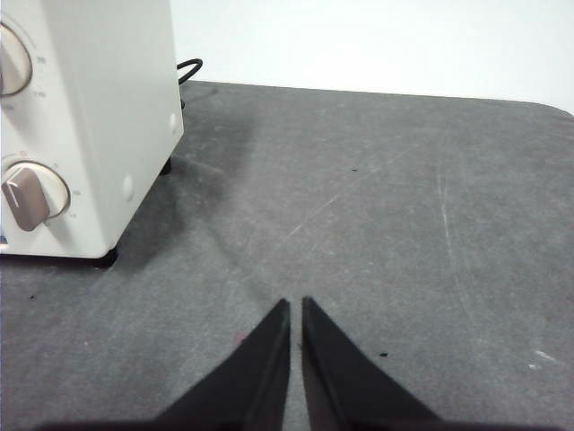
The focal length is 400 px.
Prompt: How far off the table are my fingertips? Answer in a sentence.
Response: I'd estimate 0.116m.

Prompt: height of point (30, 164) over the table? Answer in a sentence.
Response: Its height is 0.096m.

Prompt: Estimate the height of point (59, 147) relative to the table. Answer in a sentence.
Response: Its height is 0.107m.

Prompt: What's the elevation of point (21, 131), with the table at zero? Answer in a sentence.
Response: Its height is 0.115m.

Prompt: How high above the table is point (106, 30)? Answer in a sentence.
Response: It's 0.157m up.

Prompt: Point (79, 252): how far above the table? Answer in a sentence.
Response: It's 0.032m up.

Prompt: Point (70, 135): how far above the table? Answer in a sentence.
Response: It's 0.114m up.

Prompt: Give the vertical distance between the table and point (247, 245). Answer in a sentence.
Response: Its height is 0.000m.

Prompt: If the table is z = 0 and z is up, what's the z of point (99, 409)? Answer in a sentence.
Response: Its height is 0.000m.

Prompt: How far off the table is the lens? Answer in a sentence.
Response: The camera is at 0.210m.

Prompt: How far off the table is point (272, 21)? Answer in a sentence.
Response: It's 0.098m up.

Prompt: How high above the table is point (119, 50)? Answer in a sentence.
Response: It's 0.142m up.

